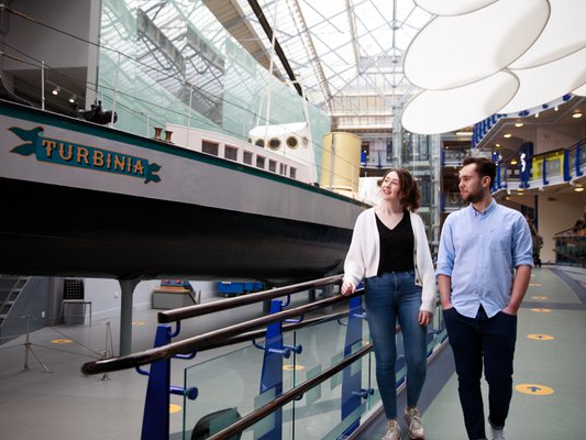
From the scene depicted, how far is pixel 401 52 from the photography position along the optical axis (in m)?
29.0

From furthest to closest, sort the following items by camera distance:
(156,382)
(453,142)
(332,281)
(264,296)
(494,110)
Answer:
1. (453,142)
2. (494,110)
3. (332,281)
4. (264,296)
5. (156,382)

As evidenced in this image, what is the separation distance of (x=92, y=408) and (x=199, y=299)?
810cm

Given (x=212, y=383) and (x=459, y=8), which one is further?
(x=459, y=8)

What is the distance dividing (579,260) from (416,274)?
11575 millimetres

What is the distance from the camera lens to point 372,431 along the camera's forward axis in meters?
2.72

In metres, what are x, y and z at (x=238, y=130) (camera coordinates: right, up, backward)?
(-1.32, 2.15, -11.68)

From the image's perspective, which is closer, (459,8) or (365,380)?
(365,380)

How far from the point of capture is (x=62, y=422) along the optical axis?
414 cm

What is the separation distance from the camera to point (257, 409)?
1.83 m

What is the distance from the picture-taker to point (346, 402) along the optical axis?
262cm

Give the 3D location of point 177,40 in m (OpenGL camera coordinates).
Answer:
(-2.42, 3.77, -10.21)

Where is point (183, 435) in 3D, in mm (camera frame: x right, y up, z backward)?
(-326, -638, -1442)

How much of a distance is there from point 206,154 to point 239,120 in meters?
6.58

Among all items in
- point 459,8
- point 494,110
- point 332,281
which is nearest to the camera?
point 332,281

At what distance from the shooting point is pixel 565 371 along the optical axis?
406 cm

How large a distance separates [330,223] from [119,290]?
16.6ft

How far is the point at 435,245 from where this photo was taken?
16448mm

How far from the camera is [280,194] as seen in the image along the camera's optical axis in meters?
6.89

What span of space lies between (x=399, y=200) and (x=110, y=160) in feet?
11.0

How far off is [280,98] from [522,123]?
11776 millimetres

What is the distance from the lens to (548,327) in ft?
19.9

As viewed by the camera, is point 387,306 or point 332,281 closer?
point 387,306
